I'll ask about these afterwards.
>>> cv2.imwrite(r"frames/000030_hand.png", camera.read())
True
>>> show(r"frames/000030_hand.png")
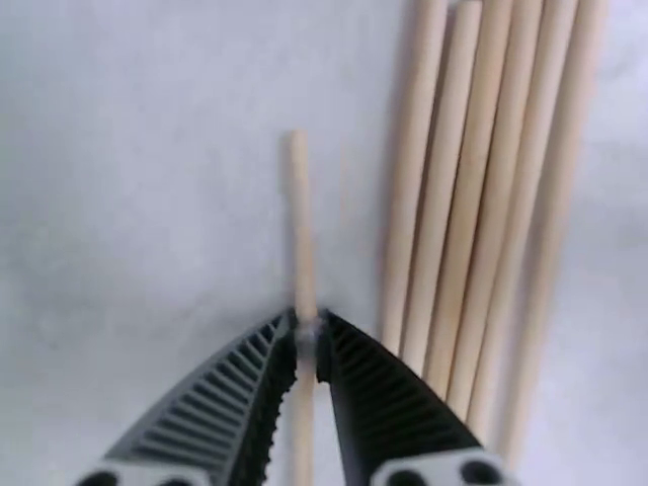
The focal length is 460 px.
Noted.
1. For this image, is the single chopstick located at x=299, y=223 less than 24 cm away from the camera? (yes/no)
yes
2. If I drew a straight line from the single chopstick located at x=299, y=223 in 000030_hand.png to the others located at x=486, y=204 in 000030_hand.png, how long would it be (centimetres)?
5 cm
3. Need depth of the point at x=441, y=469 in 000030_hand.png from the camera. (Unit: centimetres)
8 cm
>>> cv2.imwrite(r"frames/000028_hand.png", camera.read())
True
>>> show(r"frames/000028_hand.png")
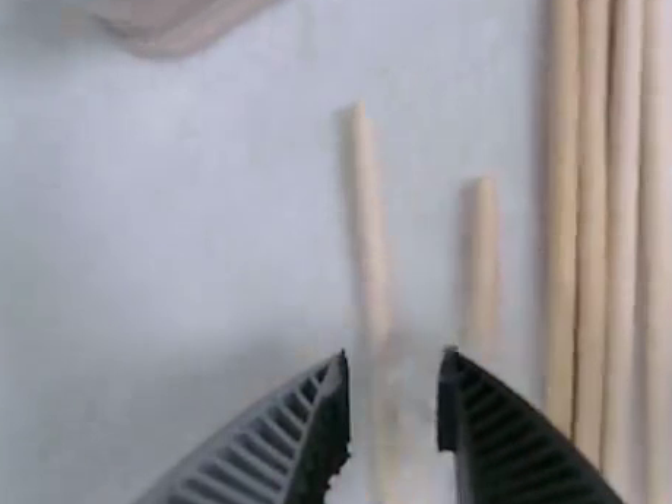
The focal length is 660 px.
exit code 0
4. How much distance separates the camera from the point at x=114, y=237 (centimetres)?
17 cm
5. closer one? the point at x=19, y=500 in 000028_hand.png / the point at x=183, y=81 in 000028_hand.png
the point at x=183, y=81 in 000028_hand.png
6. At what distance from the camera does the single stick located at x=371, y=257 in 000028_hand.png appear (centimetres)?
16 cm
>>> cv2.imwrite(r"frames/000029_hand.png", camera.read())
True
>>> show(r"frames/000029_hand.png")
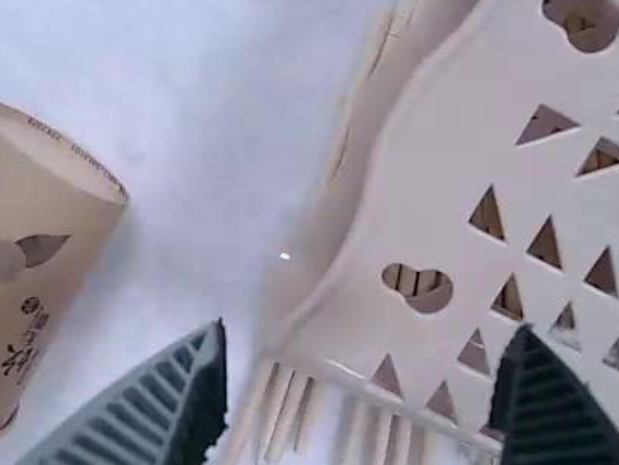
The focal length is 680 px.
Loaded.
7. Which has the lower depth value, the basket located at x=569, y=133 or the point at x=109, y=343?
the basket located at x=569, y=133
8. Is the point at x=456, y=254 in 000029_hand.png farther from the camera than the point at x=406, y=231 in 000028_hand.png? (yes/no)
yes
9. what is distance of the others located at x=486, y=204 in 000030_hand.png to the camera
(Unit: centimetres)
12 cm
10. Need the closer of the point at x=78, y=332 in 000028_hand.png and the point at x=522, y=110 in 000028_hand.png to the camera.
the point at x=522, y=110 in 000028_hand.png
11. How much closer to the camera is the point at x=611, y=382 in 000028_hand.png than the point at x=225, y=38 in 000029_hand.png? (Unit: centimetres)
8 cm
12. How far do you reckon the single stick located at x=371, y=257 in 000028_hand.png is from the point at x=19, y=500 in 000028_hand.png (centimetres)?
12 cm
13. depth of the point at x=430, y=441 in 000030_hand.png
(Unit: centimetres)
9 cm
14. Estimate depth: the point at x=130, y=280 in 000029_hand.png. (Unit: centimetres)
26 cm
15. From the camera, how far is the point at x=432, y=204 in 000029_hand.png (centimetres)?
17 cm
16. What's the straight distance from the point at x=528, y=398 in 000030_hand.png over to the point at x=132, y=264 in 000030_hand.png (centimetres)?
12 cm
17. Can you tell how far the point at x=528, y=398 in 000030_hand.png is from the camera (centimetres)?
14 cm
